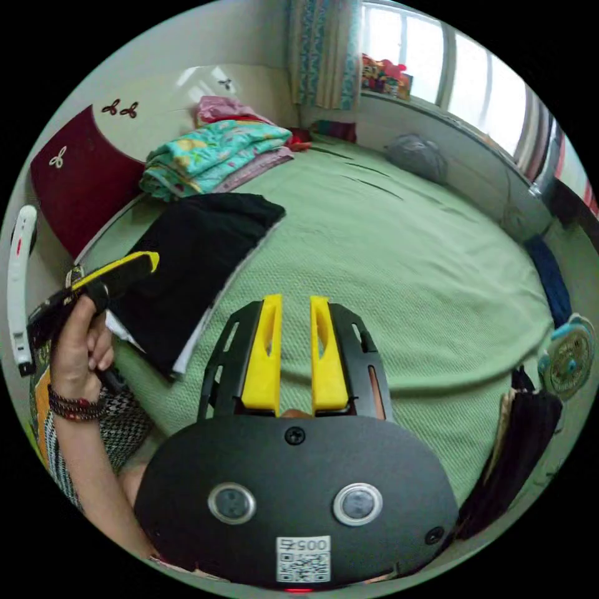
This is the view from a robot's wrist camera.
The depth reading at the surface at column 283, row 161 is 0.585 m.
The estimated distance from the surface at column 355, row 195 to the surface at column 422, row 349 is 0.457 m.
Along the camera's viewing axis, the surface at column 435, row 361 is 0.221 m out.
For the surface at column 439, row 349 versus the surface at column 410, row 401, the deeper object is the surface at column 439, row 349.
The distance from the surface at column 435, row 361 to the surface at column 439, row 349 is 0.025 m.
